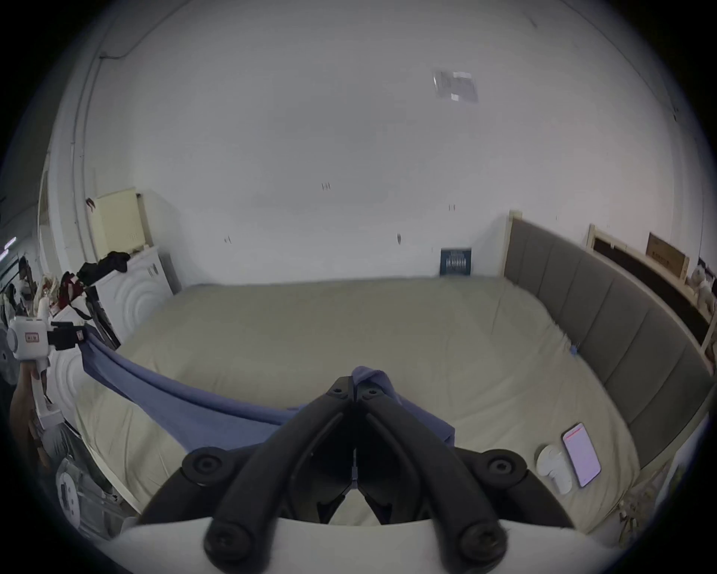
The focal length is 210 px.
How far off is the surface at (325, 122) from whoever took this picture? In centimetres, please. 78.4
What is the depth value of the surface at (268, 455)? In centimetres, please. 4.7
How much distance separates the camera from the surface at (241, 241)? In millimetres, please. 1081
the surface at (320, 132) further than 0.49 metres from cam yes
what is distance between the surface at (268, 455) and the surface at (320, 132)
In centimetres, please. 109.4
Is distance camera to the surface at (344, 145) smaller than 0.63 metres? no
